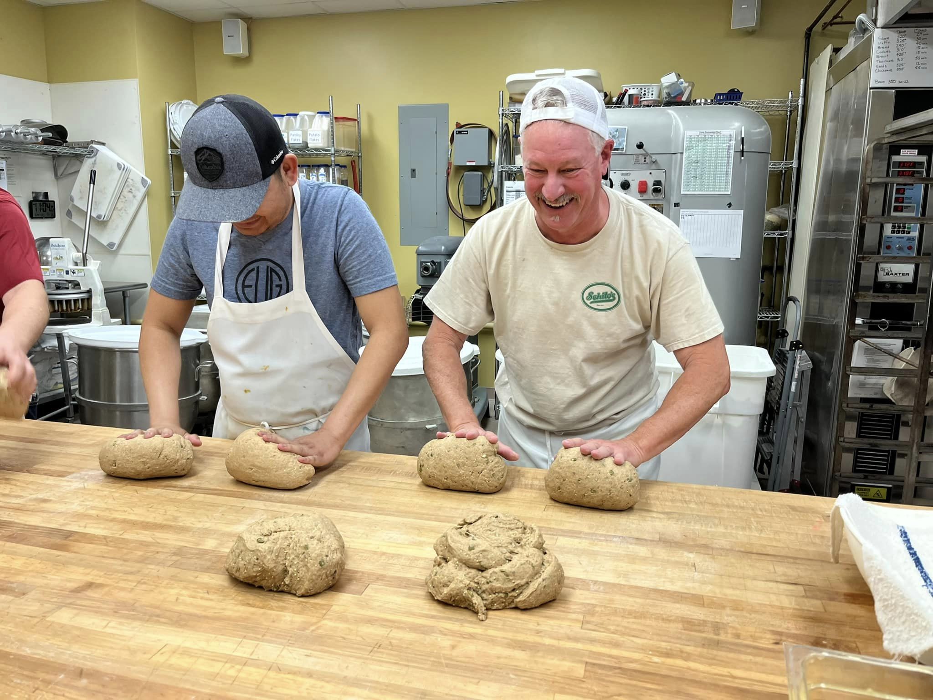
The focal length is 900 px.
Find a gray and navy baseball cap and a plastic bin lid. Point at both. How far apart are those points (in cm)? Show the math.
Gray and navy baseball cap: pixel (228, 159), depth ~ 174.1 cm
Plastic bin lid: pixel (125, 337), depth ~ 309.8 cm
Offset across the image ~ 78.1 cm
Depth offset = 309.8 - 174.1 = 135.7 cm
Straight-line distance = sqrt(offset across the image**2 + depth offset**2) = sqrt(78.1**2 + 135.7**2) = 156.6 cm
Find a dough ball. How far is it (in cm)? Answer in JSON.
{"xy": [494, 566], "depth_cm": 148.2}
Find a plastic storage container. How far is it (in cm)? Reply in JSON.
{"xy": [720, 424], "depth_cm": 282.5}
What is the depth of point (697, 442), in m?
2.85
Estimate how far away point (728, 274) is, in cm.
378.7
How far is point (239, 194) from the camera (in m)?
1.76
